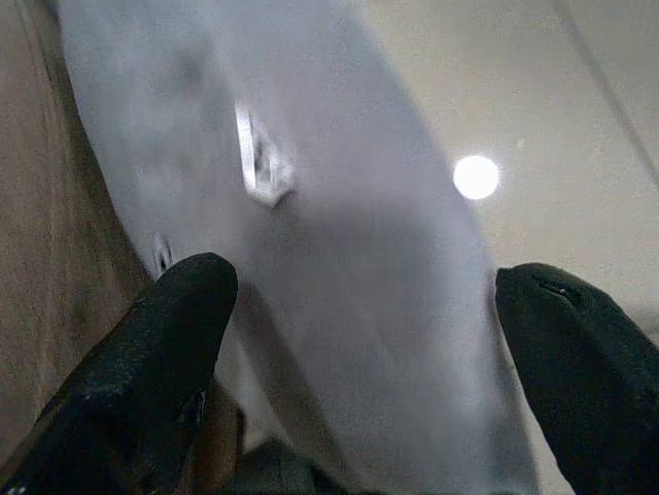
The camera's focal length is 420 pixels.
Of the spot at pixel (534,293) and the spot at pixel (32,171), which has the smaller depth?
spot at pixel (534,293)
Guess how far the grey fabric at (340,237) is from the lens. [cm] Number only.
9.8
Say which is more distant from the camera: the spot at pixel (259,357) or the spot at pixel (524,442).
spot at pixel (259,357)
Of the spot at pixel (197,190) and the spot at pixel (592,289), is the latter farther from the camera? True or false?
false
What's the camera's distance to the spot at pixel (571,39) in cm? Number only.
60.8
